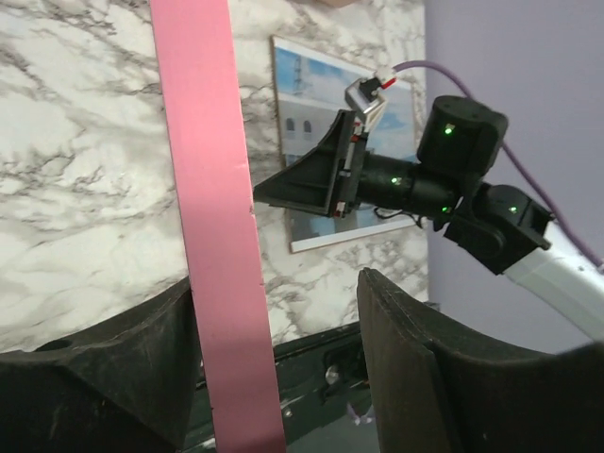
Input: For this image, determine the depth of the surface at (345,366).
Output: approximately 0.605 metres
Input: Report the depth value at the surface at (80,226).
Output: approximately 0.338 metres
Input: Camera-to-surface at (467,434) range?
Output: approximately 0.059 metres
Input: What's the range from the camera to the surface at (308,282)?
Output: approximately 0.557 metres
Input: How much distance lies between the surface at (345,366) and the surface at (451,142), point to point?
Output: approximately 0.408 metres
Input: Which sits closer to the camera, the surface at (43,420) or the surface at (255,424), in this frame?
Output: the surface at (43,420)
